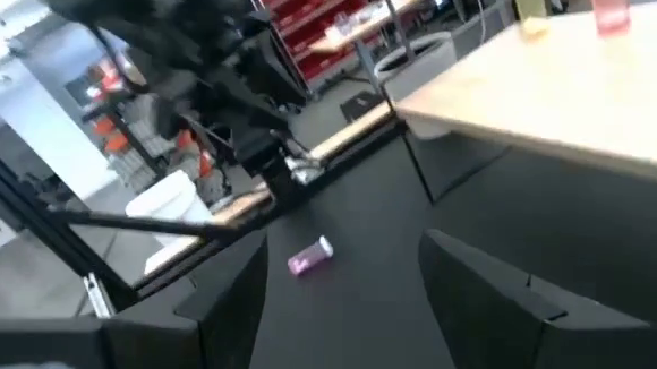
What tool-frame translation puts the tip on the pink bottle at x=608, y=7?
=> 0.249 meters right / 0.086 meters up / 0.251 meters forward
